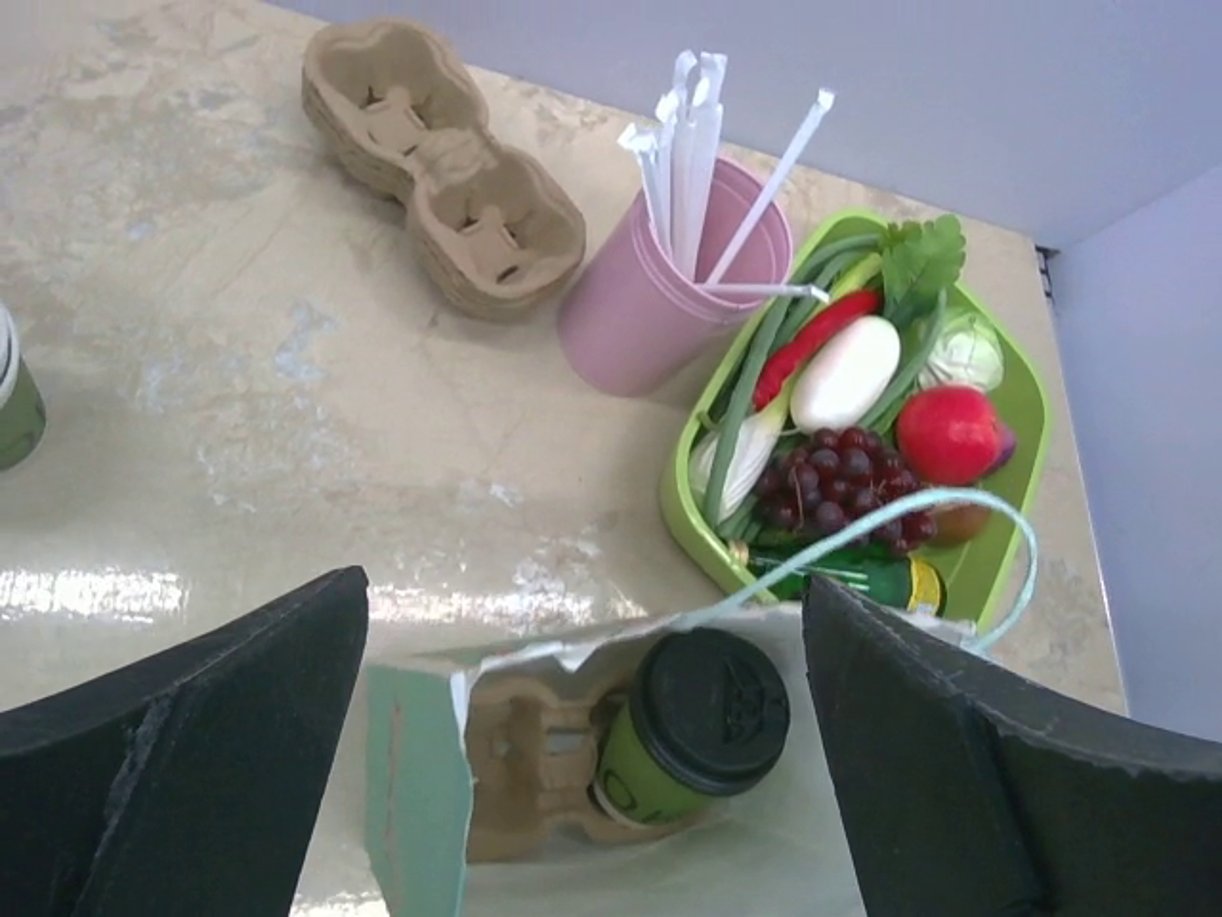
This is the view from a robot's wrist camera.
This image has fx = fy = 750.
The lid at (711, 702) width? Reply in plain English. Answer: The estimated width of the lid at (711, 702) is 8 centimetres.
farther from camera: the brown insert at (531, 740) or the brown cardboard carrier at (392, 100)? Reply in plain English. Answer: From the camera's viewpoint, the farther of the brown insert at (531, 740) and the brown cardboard carrier at (392, 100) is the brown cardboard carrier.
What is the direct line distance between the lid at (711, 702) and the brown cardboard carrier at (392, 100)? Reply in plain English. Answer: The real-world distance between the lid at (711, 702) and the brown cardboard carrier at (392, 100) is approximately 46 centimetres.
